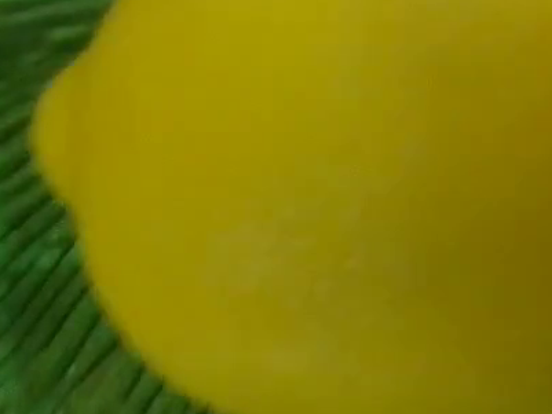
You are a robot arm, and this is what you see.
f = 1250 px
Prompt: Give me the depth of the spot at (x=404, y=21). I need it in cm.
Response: approx. 13.0 cm

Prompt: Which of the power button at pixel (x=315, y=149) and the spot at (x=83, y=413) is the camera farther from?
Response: can't see any power button

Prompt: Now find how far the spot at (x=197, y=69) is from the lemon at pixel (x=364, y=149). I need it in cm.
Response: approx. 2.1 cm

